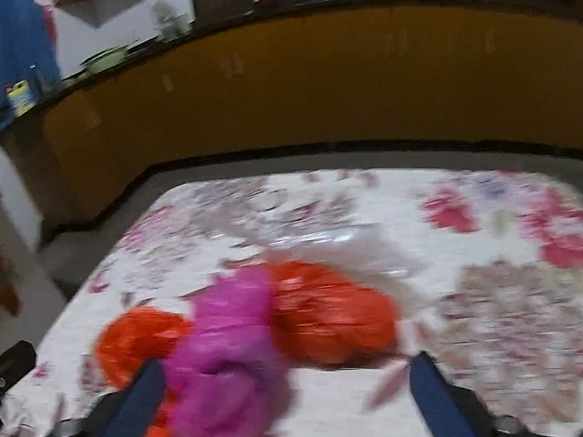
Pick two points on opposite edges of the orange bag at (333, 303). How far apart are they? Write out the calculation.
Actual size: about 6.3 cm
Endpoints: (331, 267), (337, 366)
Size in pixels = sqrt((337 - 331)^2 + (366 - 267)^2) = 99 px
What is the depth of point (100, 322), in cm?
28.7
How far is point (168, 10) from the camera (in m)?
1.507
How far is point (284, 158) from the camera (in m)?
1.674
